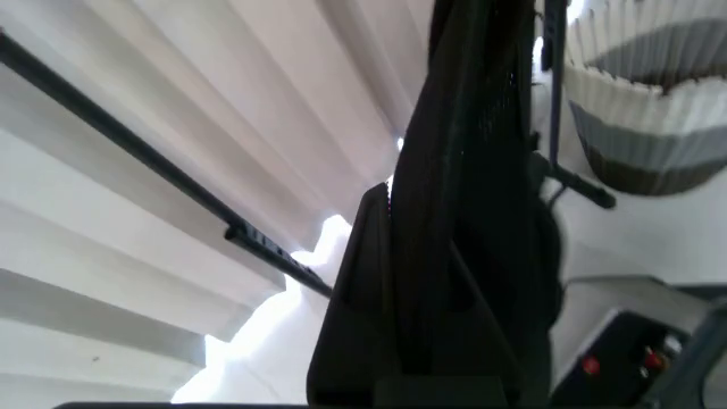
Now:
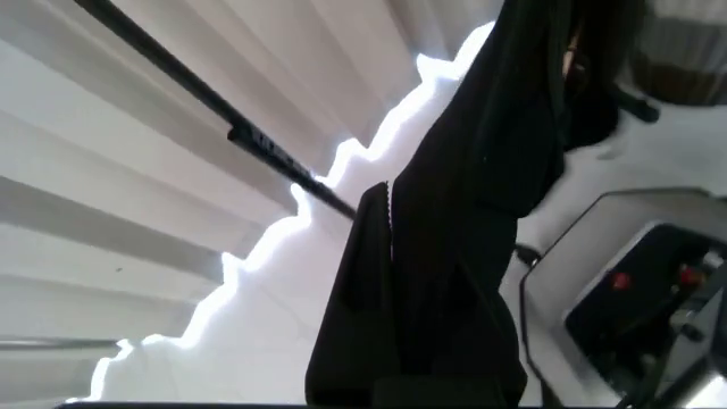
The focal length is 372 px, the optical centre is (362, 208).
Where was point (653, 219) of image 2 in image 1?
[615, 306]
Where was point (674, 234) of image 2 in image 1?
[634, 320]
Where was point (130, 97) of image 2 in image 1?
[130, 186]
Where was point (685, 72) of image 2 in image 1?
[630, 169]
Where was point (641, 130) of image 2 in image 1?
[601, 215]
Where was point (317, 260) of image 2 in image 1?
[301, 339]
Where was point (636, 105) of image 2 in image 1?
[595, 192]
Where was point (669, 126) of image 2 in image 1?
[625, 214]
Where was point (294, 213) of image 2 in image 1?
[283, 287]
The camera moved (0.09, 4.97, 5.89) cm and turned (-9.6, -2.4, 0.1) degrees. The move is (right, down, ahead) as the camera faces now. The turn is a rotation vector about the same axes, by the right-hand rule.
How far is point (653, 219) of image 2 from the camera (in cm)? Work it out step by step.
Same point in image 1: (615, 306)
Lens distortion: small
With the camera's turn undone = (615, 306) rotated by (9.6, 2.4, -0.1) degrees = (631, 243)
Shift in y = 243 - 219 = 24 px
Pixels from centre = 243 - 208 = 35 px
Depth = (focal length * move down - pixels from centre * move ahead) / shift = (372 * 4.97 - 35 * 5.89) / 24 = (1848.84 - 206.15) / 24 = 1642.69 / 24 = 68.4 cm
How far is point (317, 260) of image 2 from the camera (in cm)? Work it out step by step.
Same point in image 1: (301, 339)
Lens distortion: small
With the camera's turn undone = (301, 339) rotated by (9.6, 2.4, -0.1) degrees = (319, 272)
Shift in y = 272 - 260 = 12 px
Pixels from centre = 272 - 208 = 64 px
Depth = (focal length * move down - pixels from centre * move ahead) / shift = (372 * 4.97 - 64 * 5.89) / 12 = (1848.84 - 376.96) / 12 = 1471.88 / 12 = 122.7 cm
